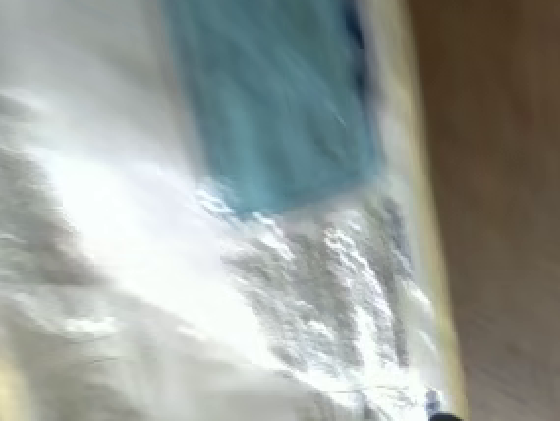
what depth is the surface at (336, 73) at
a) 6.3cm
b) 15.2cm
c) 23.5cm
d) 9.8cm
b
What's the camera depth reading for the surface at (213, 119)?
a) 9.4cm
b) 15.6cm
b
Estimate the camera's range to the surface at (105, 101).
a) 10.5cm
b) 33.4cm
c) 22.8cm
d) 15.5cm
d
depth from camera for the surface at (319, 8)
a) 14.8cm
b) 29.4cm
a
